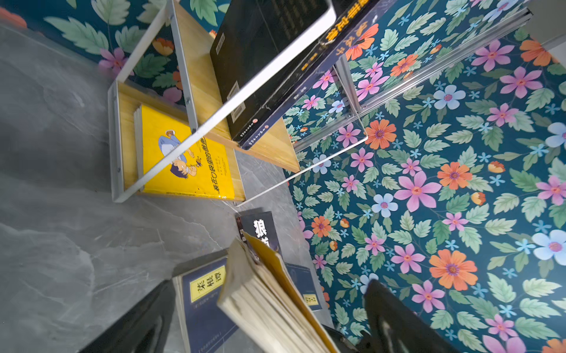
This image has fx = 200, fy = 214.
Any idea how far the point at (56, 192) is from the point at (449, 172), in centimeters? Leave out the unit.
99.4
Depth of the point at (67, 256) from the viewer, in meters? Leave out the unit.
0.237
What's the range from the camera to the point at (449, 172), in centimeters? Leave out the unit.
68.5
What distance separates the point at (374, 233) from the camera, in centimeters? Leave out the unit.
78.5
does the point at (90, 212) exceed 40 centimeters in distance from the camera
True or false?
False.
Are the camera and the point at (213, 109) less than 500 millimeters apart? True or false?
True.
